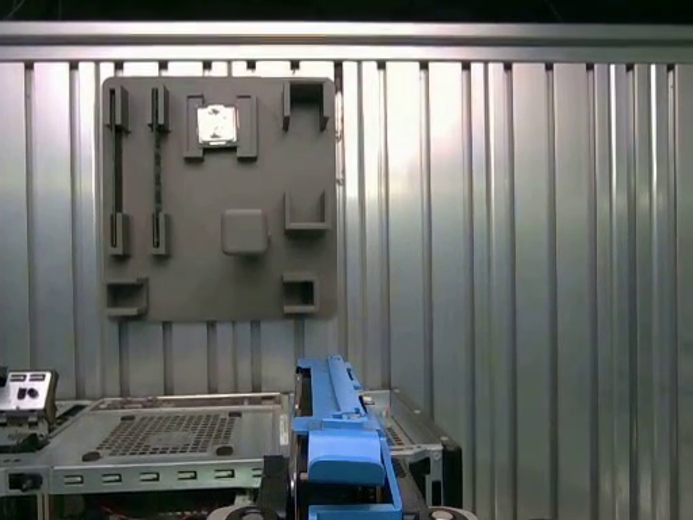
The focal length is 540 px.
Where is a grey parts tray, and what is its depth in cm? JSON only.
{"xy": [221, 198], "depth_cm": 47.7}
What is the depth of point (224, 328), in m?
0.486
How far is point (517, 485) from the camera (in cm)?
50.4
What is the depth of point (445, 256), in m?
0.499
